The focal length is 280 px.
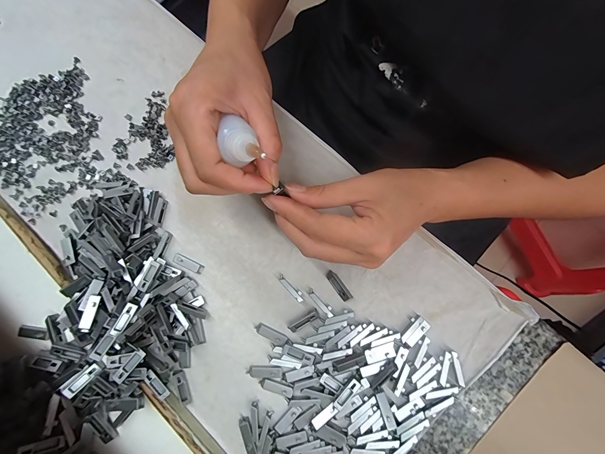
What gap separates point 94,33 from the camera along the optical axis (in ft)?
0.890

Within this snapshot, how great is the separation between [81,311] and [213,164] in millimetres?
151

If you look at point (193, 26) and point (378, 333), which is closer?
point (378, 333)

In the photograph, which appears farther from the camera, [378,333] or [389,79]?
[389,79]

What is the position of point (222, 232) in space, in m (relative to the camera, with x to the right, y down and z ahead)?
(-0.068, 0.005, 0.238)

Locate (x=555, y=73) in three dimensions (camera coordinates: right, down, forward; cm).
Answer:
(15.0, -9.1, 16.7)

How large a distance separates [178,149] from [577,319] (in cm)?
125.2

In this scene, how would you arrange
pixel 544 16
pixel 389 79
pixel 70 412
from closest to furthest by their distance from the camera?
1. pixel 544 16
2. pixel 70 412
3. pixel 389 79

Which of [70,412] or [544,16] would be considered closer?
[544,16]

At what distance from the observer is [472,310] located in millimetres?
220

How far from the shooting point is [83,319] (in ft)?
0.646

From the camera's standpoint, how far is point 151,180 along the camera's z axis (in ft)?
0.816

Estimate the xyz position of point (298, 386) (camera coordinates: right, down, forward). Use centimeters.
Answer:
(-0.3, 11.9, 21.1)

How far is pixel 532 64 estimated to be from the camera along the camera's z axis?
6.70 inches

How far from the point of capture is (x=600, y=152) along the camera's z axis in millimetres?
172

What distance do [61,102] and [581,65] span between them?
1.289 feet

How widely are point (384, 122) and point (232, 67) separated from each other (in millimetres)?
180

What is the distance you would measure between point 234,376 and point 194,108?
193mm

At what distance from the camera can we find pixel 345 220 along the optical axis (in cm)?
16.9

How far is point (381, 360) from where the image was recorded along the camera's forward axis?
0.214 meters

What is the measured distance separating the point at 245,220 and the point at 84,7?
0.270 meters

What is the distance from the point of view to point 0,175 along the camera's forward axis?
9.87 inches

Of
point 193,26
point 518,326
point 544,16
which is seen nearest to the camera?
point 544,16
